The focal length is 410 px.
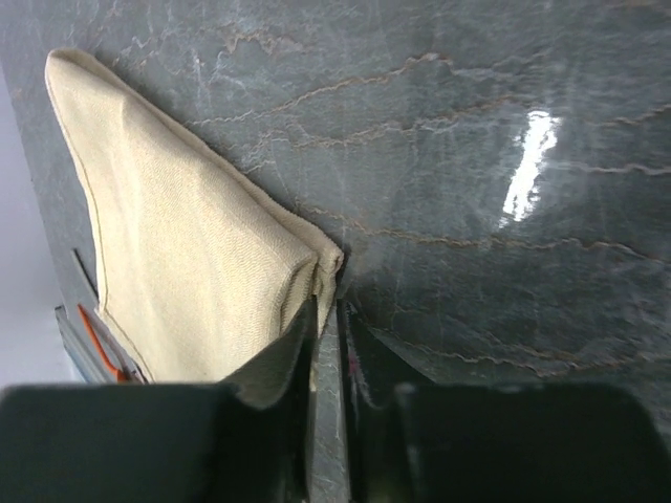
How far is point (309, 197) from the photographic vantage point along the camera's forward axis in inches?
5.93

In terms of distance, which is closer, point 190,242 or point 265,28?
point 265,28

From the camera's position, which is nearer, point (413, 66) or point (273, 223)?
point (413, 66)

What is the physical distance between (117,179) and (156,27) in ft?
0.37

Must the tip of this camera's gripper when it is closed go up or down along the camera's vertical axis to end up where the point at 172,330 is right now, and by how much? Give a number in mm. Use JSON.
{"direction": "down", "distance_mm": 32}

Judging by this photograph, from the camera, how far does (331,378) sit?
0.17m

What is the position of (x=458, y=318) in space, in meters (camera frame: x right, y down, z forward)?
(0.036, 0.019, 0.119)

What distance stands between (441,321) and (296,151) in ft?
0.26

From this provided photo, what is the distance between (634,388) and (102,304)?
16.40 inches

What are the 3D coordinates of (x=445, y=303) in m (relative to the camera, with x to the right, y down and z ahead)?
(0.033, 0.015, 0.121)

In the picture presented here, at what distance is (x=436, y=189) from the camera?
113mm

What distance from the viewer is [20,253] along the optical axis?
0.60 meters

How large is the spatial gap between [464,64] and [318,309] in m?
0.10

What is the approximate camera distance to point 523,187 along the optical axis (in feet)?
0.32

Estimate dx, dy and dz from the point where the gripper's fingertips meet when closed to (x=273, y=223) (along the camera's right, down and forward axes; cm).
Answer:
(-2.1, -3.2, 0.5)

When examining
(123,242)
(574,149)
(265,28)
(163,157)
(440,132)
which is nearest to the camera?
(574,149)

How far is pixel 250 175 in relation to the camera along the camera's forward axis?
6.84 inches

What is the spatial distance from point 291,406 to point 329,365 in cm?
10.2

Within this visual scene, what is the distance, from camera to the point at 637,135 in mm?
79

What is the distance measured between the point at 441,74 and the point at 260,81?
7.6 centimetres

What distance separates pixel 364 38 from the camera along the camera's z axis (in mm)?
116

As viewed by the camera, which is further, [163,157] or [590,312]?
[163,157]

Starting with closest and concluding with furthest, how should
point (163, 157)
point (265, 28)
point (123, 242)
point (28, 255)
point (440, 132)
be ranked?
1. point (440, 132)
2. point (265, 28)
3. point (163, 157)
4. point (123, 242)
5. point (28, 255)

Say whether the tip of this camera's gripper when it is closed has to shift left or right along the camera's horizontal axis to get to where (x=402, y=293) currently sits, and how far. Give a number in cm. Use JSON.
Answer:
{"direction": "right", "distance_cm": 2.4}

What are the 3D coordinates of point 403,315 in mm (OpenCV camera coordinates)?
(23, 21, 134)

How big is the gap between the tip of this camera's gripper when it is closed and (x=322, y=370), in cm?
4.0

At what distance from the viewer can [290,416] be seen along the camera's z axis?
69mm
